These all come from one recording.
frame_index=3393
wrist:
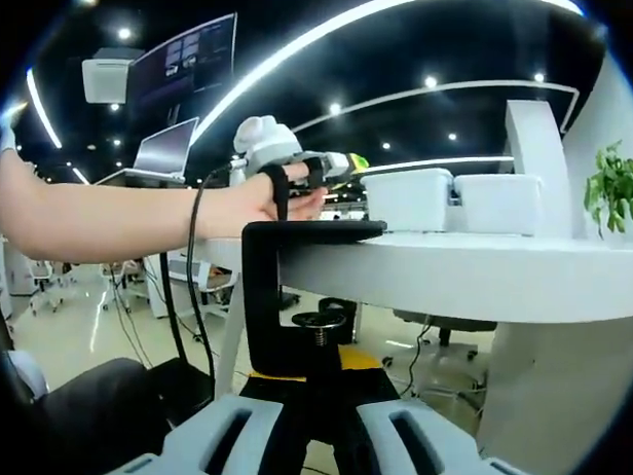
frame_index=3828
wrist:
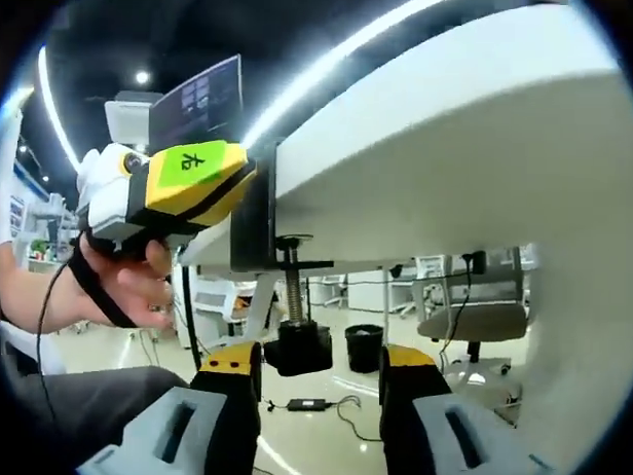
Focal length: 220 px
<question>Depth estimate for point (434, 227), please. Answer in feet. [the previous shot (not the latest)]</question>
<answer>2.7</answer>
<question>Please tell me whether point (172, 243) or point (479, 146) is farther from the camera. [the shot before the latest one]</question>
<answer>point (479, 146)</answer>
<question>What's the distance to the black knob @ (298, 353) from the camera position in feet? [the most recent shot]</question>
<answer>0.3</answer>
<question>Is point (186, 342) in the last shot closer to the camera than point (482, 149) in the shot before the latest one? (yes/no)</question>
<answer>Yes</answer>
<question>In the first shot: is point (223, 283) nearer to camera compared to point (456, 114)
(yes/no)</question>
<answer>Yes</answer>
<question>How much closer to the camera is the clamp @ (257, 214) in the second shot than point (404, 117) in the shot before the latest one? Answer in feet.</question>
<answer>10.3</answer>
